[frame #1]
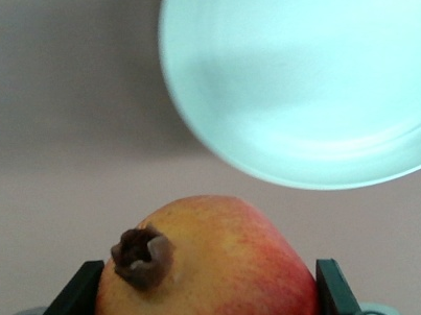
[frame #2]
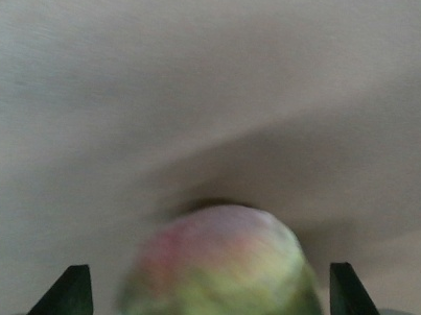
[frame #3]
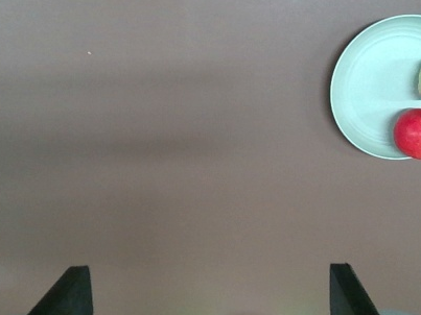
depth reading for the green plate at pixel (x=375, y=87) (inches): 24.1
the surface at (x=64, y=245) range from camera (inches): 30.2
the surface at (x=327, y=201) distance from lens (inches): 27.1
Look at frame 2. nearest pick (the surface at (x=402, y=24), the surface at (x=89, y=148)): surface at (x=402, y=24)
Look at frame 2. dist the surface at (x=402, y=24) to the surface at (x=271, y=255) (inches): 3.7
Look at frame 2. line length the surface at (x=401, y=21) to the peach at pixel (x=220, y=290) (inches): 4.4
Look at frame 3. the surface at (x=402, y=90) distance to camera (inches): 24.0
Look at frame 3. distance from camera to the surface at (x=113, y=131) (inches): 26.9
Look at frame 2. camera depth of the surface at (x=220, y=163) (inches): 6.6
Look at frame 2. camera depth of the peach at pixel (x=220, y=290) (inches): 5.2
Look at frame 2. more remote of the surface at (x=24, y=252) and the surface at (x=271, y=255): surface at (x=24, y=252)
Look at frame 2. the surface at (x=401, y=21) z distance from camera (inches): 5.4
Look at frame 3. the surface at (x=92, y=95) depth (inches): 26.2
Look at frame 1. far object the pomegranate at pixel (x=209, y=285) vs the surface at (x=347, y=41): surface at (x=347, y=41)
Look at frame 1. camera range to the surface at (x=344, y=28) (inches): 9.6
